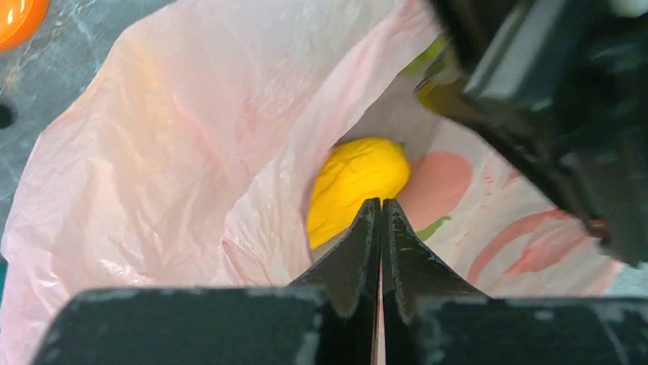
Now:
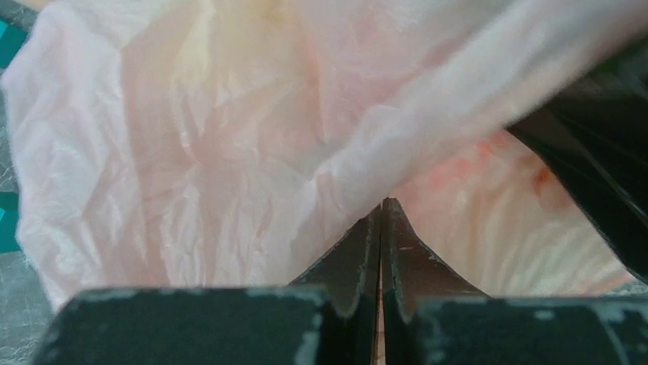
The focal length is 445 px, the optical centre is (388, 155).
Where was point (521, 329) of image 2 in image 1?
on the gripper
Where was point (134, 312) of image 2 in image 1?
on the gripper
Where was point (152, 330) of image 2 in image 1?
on the gripper
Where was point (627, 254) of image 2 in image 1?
moved
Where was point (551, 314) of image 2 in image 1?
on the gripper
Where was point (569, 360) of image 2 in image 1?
on the gripper
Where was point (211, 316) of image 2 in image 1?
on the gripper
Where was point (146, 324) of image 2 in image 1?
on the gripper
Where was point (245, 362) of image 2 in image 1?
on the gripper
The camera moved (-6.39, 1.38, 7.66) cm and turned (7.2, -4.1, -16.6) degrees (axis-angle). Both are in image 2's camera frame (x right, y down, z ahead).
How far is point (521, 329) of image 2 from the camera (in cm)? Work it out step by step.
Match in image 1: it moves with the camera, so can't triangulate
Estimated depth ≈ 3.2 cm
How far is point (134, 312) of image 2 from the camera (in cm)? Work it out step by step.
Match in image 1: it moves with the camera, so can't triangulate
Estimated depth ≈ 3.2 cm
